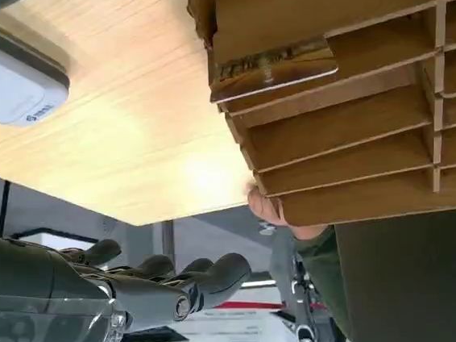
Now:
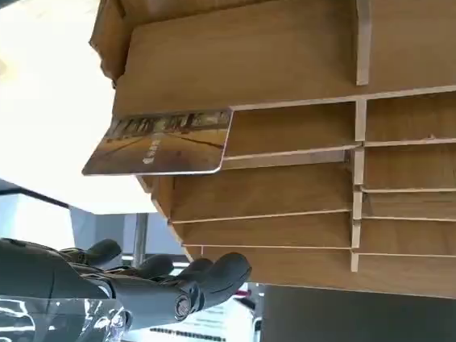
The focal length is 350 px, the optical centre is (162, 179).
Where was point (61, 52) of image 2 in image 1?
[131, 43]
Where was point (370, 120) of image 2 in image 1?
[448, 24]
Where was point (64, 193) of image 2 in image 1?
[109, 203]
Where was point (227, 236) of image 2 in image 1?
[309, 178]
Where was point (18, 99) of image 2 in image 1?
[83, 100]
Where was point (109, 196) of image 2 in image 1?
[152, 200]
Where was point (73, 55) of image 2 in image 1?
[142, 44]
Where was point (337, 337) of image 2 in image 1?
[423, 267]
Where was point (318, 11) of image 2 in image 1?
out of view
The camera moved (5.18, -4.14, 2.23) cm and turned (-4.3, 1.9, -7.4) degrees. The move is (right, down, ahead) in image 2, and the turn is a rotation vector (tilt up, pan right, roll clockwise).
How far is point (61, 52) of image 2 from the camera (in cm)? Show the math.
Match in image 1: (131, 43)
Lens distortion: small
Corrected for the turn = (131, 43) rotated by (4.3, -1.9, 7.4) degrees = (138, 8)
Disparity in x = 138 − 61 = 77 px
Pixels from centre = 138 − 162 = -24 px
Depth = (focal length × move right − pixels from centre × move ahead) / disparity = (350 × 5.18 − (-24) × 2.23) / 77 = (1813 − (-53.52)) / 77 = 1866.52 / 77 = 24.2 cm
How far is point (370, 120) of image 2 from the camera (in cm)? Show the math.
Match in image 1: (448, 24)
Lens distortion: small
Corrected for the turn = (448, 24) rotated by (4.3, -1.9, 7.4) degrees = (457, 35)
Disparity in x = 457 − 370 = 87 px
Pixels from centre = 457 − 162 = 295 px
Depth = (focal length × move right − pixels from centre × move ahead) / disparity = (350 × 5.18 − 295 × 2.23) / 87 = (1813 − 657.85) / 87 = 1155.15 / 87 = 13.3 cm
